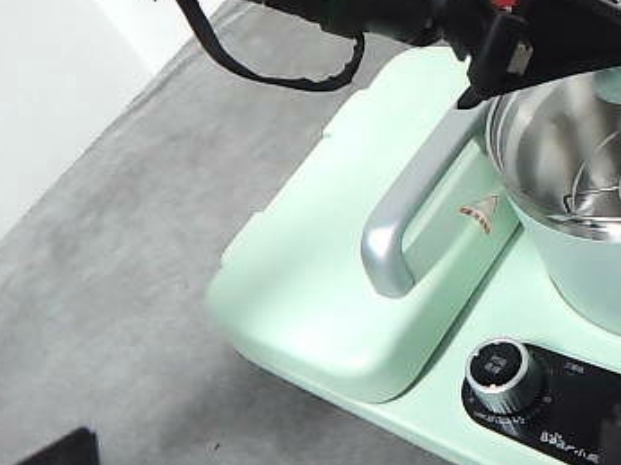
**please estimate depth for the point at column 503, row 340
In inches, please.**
15.6 in

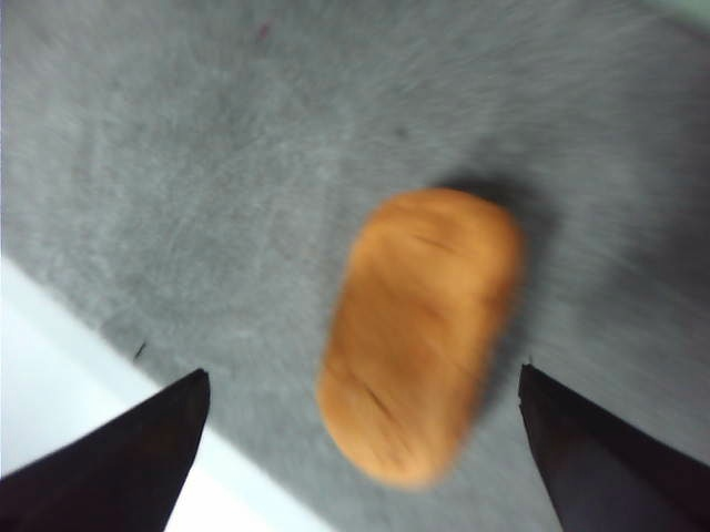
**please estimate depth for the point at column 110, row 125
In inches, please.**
8.1 in

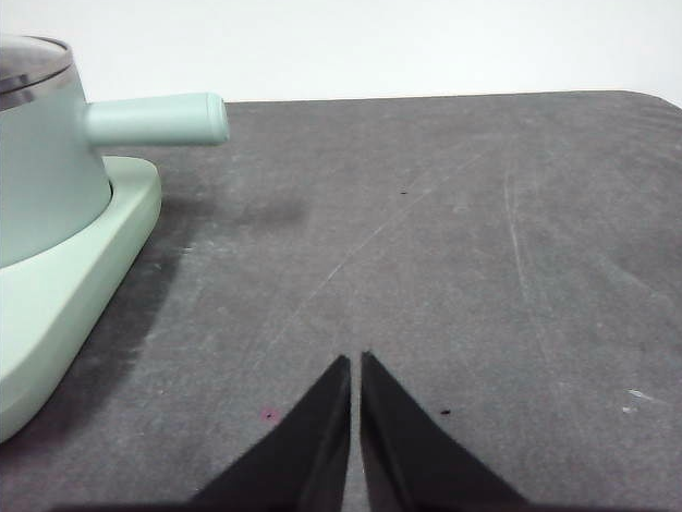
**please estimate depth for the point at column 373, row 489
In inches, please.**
4.1 in

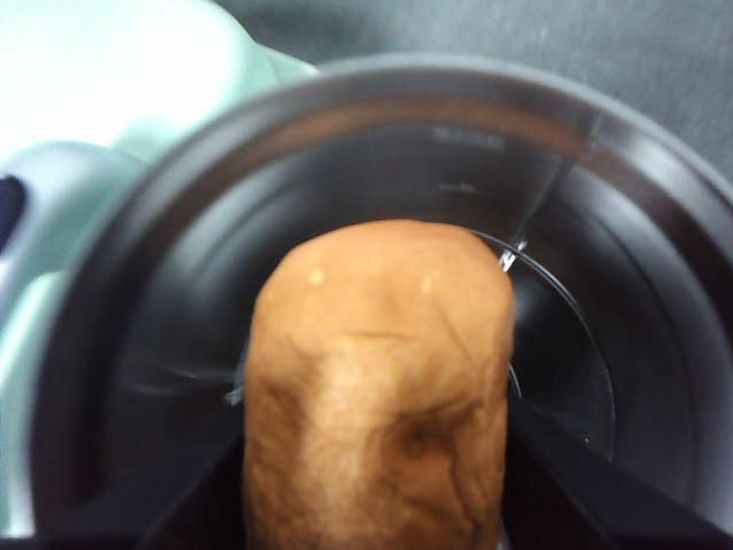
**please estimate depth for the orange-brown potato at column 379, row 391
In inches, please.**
2.9 in

